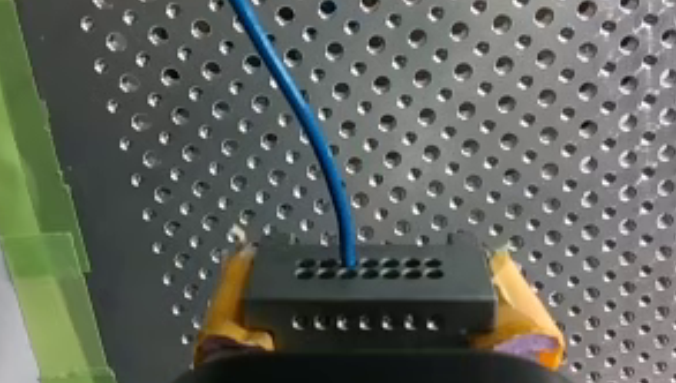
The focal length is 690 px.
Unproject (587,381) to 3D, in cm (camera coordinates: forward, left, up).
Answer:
(41.8, -15.0, -11.5)

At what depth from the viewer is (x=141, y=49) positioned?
0.330 m

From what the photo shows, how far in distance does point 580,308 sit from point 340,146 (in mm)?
170

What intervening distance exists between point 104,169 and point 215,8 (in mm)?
101

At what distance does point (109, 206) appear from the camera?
0.365m

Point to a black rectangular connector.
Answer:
(372, 287)

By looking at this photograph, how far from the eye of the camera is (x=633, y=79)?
1.122 ft

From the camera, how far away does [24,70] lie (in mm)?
334

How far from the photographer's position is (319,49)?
331mm

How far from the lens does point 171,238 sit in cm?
37.4

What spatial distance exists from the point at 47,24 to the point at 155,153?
7.7cm

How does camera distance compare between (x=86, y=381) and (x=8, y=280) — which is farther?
(x=86, y=381)

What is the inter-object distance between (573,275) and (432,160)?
0.358ft

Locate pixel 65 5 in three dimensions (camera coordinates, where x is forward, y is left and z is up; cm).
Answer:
(32.2, 12.4, 8.5)

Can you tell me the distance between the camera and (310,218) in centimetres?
36.9

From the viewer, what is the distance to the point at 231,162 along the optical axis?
1.165 ft

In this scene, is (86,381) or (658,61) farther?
(86,381)

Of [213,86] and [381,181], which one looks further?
[381,181]
